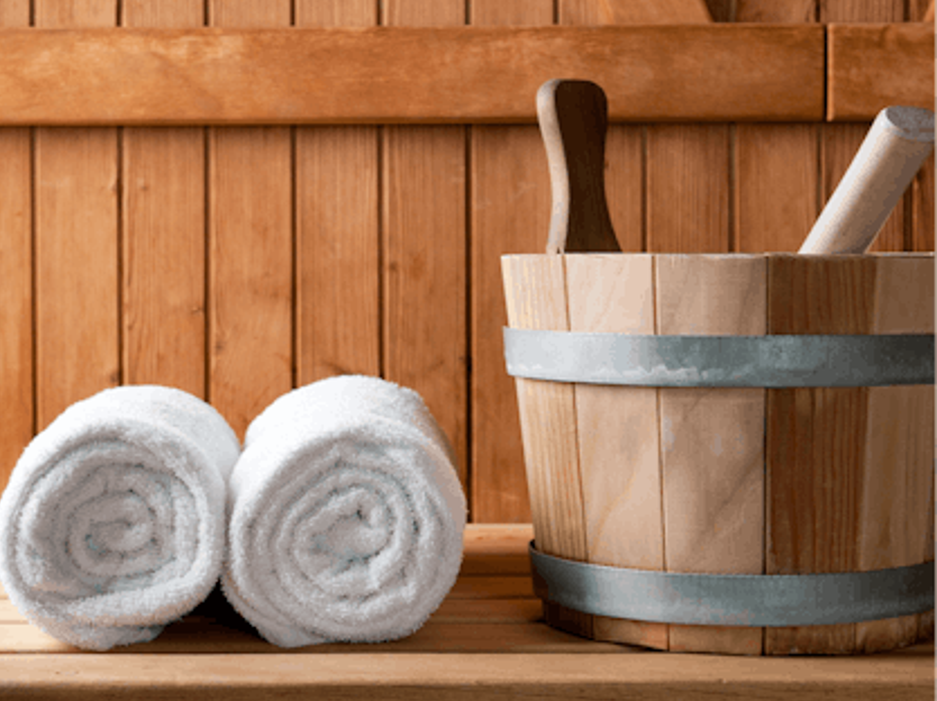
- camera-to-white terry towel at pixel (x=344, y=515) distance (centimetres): 79
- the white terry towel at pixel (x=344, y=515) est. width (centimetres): 11
